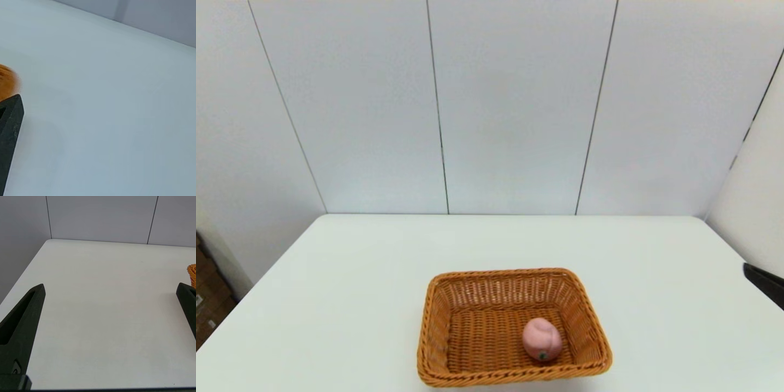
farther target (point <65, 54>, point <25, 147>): point <65, 54>
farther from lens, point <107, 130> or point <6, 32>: point <6, 32>
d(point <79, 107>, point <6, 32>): 25.2cm
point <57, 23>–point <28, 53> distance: 13.3cm
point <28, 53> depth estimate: 64.3cm
